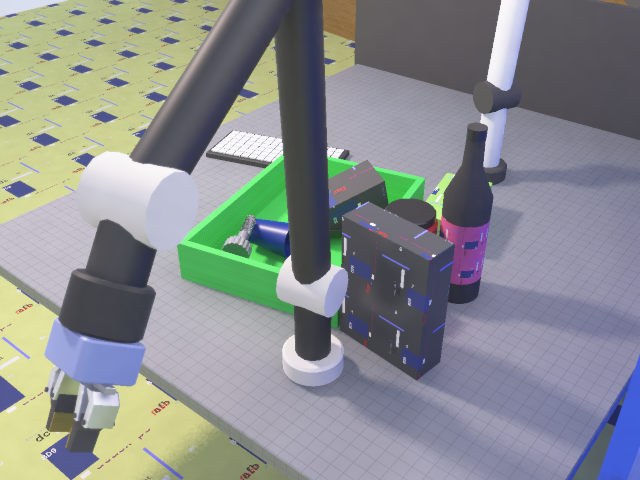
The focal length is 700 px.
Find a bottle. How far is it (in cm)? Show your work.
Position in the image: (468, 217)
Endpoints: (442, 210), (490, 216)
Apparent size = √((490 − 442)² + (216 − 210)²) = 48 px
Real size ≈ 7.3 cm
Depth = focal length × real size / apparent size = 700 × 7.3 / 48 = 106.5 cm
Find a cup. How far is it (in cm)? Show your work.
Position in the image: (271, 236)
Endpoints: (268, 250), (279, 222)
Apparent size = √((279 − 268)² + (250 − 222)²) = 30 px
Real size ≈ 5.3 cm
Depth = focal length × real size / apparent size = 700 × 5.3 / 30 = 123.7 cm
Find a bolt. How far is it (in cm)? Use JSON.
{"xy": [241, 241], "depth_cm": 117.3}
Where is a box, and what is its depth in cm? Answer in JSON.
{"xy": [395, 288], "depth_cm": 96.8}
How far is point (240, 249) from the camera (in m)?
1.172
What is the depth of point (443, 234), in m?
1.115
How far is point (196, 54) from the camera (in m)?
0.631
